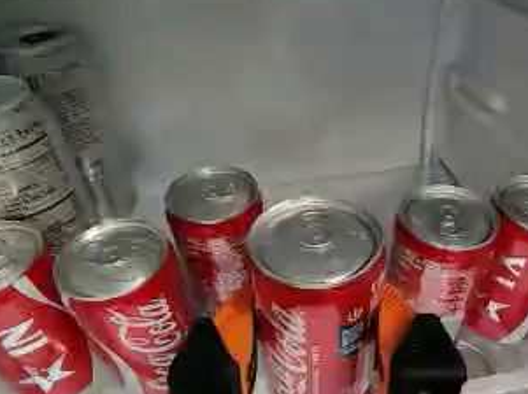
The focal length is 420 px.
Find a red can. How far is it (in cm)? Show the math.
Pixel: (304, 368)
Endpoints: (258, 310), (376, 310)
Size in pixels = 376 - 258 = 118 px
True size ≈ 4.6 cm
Depth = focal length · true size / size in pixels = 420 · 4.6 / 118 = 16.4 cm
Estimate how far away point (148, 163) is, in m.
0.41
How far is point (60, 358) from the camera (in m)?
0.23
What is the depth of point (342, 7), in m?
0.36
